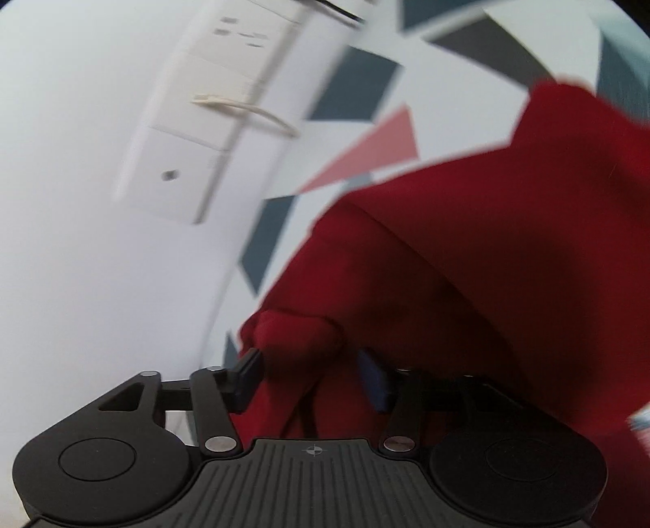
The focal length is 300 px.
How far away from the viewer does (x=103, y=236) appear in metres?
0.280

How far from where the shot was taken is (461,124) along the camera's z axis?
0.487ft

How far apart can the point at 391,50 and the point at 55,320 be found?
472 mm

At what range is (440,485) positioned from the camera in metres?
0.043

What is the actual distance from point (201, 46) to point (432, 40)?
0.732 ft

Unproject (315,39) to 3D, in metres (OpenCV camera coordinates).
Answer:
(0.006, -0.282, 0.268)

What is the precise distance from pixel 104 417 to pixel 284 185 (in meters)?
0.285

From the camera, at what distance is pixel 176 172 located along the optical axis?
0.949 ft

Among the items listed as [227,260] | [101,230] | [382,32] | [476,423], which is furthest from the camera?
[227,260]

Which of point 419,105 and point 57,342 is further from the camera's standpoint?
point 57,342

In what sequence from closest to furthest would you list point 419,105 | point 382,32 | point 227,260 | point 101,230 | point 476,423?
1. point 476,423
2. point 419,105
3. point 382,32
4. point 101,230
5. point 227,260

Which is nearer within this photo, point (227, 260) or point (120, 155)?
point (120, 155)

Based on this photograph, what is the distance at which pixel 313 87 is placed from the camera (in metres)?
0.301

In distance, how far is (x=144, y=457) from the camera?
4.8 cm

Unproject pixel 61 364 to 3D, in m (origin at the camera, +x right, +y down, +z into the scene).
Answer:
(-0.335, 0.110, 0.299)

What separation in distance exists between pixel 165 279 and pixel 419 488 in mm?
354

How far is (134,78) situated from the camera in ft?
0.712

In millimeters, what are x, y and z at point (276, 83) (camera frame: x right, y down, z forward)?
(-37, -222, 283)

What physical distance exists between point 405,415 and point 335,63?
355mm

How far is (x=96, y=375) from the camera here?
0.332 m

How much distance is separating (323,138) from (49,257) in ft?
1.077

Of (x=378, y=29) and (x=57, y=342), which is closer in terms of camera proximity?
(x=378, y=29)

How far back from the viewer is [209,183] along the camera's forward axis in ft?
1.025
